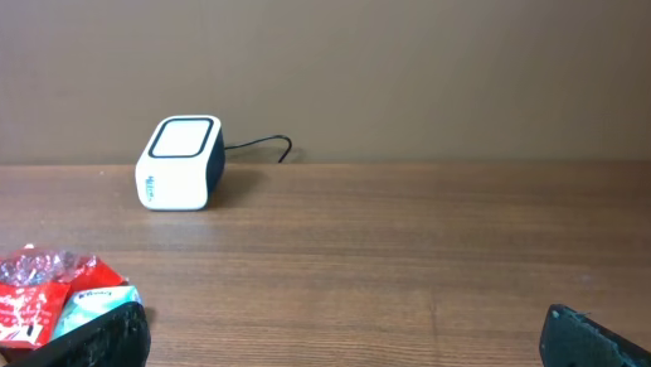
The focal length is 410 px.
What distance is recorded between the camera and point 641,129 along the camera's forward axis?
1.914ft

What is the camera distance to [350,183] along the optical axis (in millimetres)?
567

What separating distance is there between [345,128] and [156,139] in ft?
0.87

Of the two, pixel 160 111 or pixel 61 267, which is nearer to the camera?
pixel 61 267

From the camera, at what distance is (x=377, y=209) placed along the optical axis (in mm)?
501

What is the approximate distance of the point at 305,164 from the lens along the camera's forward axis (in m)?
0.63

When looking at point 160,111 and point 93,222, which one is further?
point 160,111

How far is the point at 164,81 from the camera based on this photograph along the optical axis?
0.61 meters

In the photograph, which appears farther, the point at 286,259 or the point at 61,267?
the point at 286,259

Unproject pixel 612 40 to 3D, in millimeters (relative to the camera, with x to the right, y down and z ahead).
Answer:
(393, -195, 531)

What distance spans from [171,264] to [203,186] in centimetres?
11.2

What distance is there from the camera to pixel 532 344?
1.020 ft

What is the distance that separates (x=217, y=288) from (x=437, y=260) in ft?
0.71

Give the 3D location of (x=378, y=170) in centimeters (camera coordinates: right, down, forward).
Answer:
(7.9, -1.9, 60.0)

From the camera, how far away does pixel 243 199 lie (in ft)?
1.77

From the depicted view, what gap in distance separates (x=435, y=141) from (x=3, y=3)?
2.105ft

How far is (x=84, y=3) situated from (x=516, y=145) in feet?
2.14

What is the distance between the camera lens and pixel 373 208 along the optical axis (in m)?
0.50

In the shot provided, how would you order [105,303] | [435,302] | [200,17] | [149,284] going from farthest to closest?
[200,17], [149,284], [435,302], [105,303]

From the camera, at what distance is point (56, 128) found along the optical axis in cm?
65.8

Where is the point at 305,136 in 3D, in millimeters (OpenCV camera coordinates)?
(-30, -72, 631)

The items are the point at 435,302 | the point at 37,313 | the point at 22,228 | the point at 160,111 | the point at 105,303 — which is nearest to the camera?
the point at 37,313

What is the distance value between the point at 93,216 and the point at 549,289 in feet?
1.70
